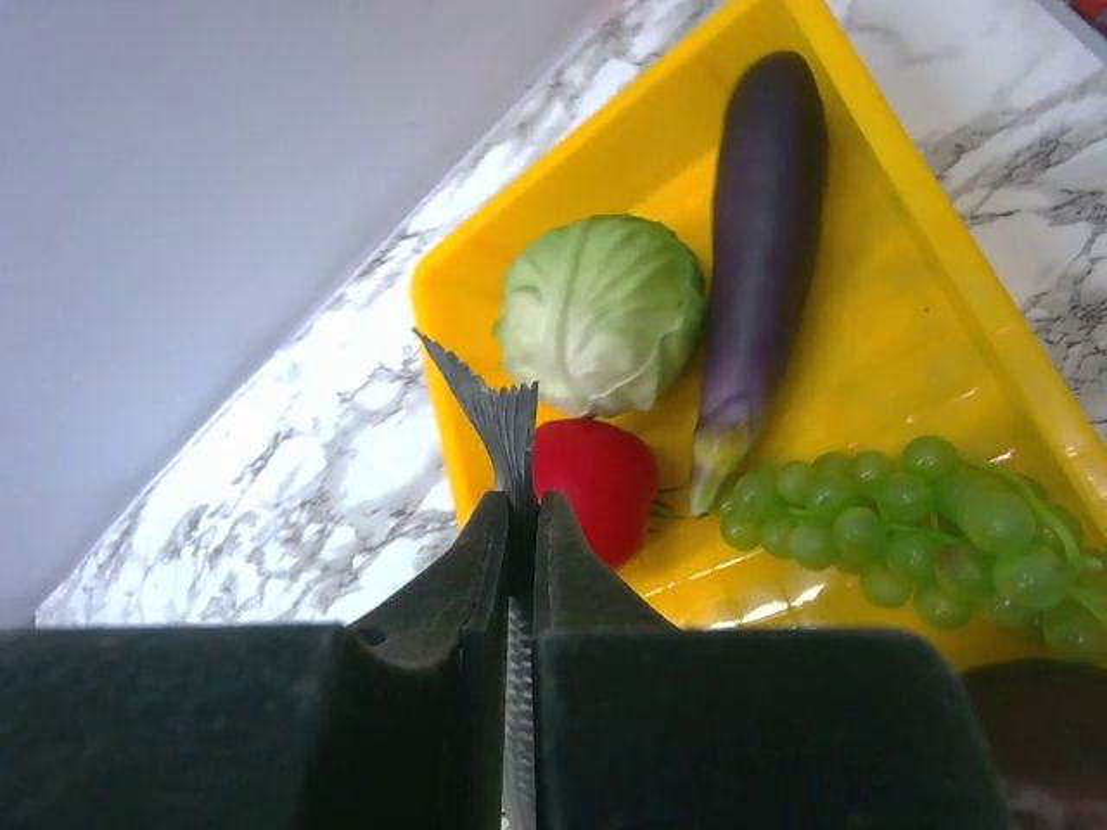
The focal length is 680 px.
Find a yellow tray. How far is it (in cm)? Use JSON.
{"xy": [917, 344], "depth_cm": 27.5}
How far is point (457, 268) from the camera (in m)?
0.386
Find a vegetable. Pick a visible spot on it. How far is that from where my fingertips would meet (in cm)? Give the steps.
Where the fingertips would meet: at (530, 508), depth ≈ 14.9 cm
Vegetable: at (606, 301), depth ≈ 28.2 cm
Forward = object depth − fingertip depth = 28.2 − 14.9 = 13.3 cm
Right of the fingertips ≈ 2.6 cm
Down from the fingertips ≈ -6.8 cm
Total distance = √(forward² + right² + down²) = √(13.3² + 2.6² + (-6.8)²) = 15.2 cm
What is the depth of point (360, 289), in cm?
53.1
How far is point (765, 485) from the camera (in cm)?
27.9
